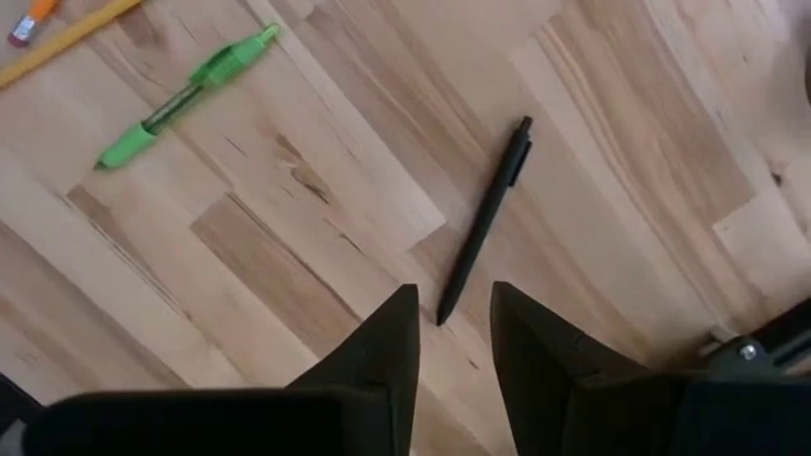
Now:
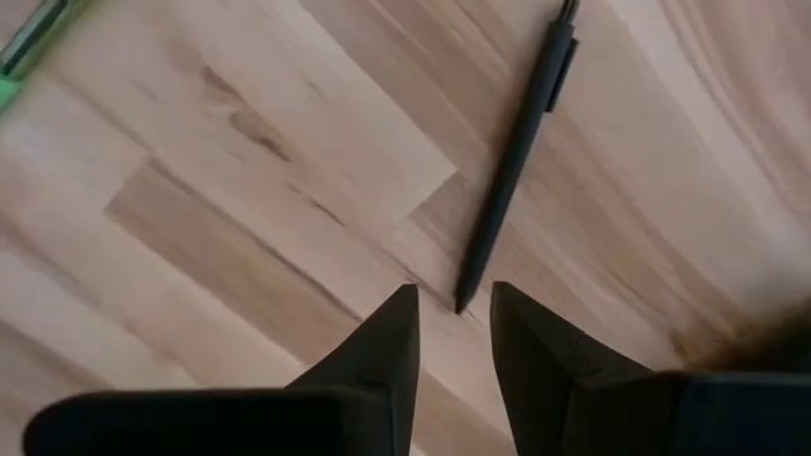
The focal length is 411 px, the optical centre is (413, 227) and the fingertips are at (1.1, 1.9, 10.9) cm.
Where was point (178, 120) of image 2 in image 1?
[255, 169]
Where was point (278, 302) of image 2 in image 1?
[305, 306]
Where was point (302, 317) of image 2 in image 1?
[322, 320]
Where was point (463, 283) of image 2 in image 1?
[443, 303]
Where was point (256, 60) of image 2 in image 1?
[316, 135]
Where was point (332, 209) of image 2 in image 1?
[354, 240]
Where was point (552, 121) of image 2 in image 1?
[513, 192]
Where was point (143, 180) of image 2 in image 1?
[223, 206]
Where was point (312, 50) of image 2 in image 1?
[355, 132]
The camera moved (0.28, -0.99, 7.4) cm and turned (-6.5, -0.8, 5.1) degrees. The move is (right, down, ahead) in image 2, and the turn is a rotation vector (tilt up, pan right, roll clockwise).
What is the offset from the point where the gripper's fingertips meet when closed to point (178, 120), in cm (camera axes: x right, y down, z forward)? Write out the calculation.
In image 1: (255, 169)
Lens distortion: small
Corrected for the turn = (255, 169) rotated by (6.5, 0.8, -5.1) degrees = (252, 135)
Parallax in x = 252 - 178 = 74 px
Pixels from centre = 252 - 413 = -161 px
Depth = (focal length * move right - pixels from centre * move ahead) / parallax = (411 * 0.28 - (-161) * 7.4) / 74 = (115.08 - (-1191.4)) / 74 = 1306.48 / 74 = 17.7 cm
Right of the camera = (x - centre x) * depth / focal length = (178 - 413) * 17.7 / 411 = -10.1 cm
Down from the camera = (y - centre y) * depth / focal length = (120 - 227) * 17.7 / 411 = -4.6 cm
Offset = (right, down, depth) - fingertips = (-10.1, -4.6, 17.7) - (1.1, 1.9, 10.9) = (-11.2, -6.5, 6.8) cm
If I closed now, would that point be between the fingertips? no
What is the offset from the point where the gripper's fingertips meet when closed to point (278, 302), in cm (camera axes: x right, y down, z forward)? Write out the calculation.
In image 1: (305, 306)
Lens distortion: small
Corrected for the turn = (305, 306) rotated by (6.5, 0.8, -5.1) degrees = (318, 267)
Parallax in x = 318 - 278 = 40 px
Pixels from centre = 318 - 413 = -95 px
Depth = (focal length * move right - pixels from centre * move ahead) / parallax = (411 * 0.28 - (-95) * 7.4) / 40 = (115.08 - (-703)) / 40 = 818.08 / 40 = 20.5 cm
Right of the camera = (x - centre x) * depth / focal length = (278 - 413) * 20.5 / 411 = -6.7 cm
Down from the camera = (y - centre y) * depth / focal length = (302 - 227) * 20.5 / 411 = 3.7 cm
Offset = (right, down, depth) - fingertips = (-6.7, 3.7, 20.5) - (1.1, 1.9, 10.9) = (-7.8, 1.8, 9.6) cm
If I closed now, would that point be between the fingertips? no
